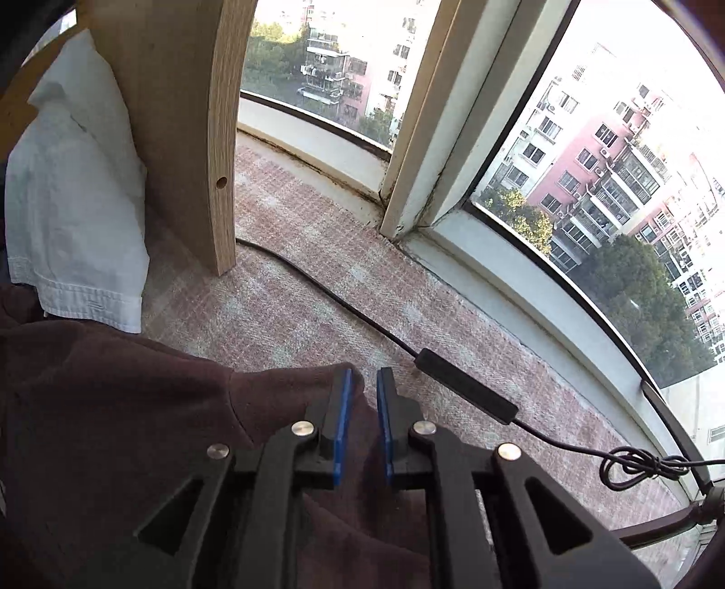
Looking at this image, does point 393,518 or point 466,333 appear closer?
point 393,518

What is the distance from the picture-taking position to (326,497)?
138mm

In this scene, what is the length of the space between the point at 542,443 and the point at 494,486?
0.538 ft

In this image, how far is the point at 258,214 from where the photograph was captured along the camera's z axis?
0.217m

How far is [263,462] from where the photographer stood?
0.211 feet

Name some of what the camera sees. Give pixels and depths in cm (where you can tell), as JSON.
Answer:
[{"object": "adapter", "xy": [467, 392]}, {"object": "plaid mat", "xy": [317, 295], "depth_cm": 19.7}, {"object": "wooden panel", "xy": [181, 136]}, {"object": "curved window", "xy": [589, 181]}]

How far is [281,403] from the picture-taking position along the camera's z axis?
0.153 meters

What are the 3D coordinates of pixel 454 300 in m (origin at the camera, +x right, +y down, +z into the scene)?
(0.073, -0.001, 0.212)

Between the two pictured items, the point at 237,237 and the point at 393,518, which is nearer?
the point at 393,518

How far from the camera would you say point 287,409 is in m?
0.152

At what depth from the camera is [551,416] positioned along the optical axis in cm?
18.1

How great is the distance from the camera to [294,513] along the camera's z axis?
5.2 centimetres

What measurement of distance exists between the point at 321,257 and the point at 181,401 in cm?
14.6

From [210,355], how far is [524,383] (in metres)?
0.236

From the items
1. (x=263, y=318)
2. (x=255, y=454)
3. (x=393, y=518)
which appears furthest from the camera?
(x=263, y=318)

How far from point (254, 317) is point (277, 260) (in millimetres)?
48

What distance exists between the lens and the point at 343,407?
3.74 inches

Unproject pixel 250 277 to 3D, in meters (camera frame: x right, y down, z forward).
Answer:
(-0.083, -0.018, 0.194)
